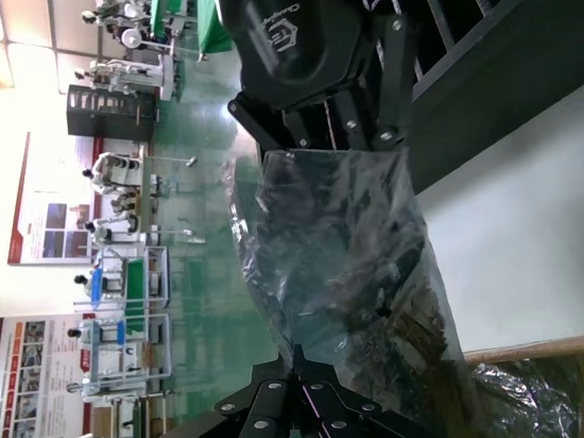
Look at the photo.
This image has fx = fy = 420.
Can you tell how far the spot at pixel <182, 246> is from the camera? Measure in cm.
about 591 cm
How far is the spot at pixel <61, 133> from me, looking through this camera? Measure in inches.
about 292 in
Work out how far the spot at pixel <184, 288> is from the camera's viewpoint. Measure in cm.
about 567 cm
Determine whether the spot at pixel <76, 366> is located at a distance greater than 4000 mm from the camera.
yes
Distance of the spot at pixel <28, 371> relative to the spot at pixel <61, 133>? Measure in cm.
about 410 cm
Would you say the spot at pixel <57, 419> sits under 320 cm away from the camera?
no
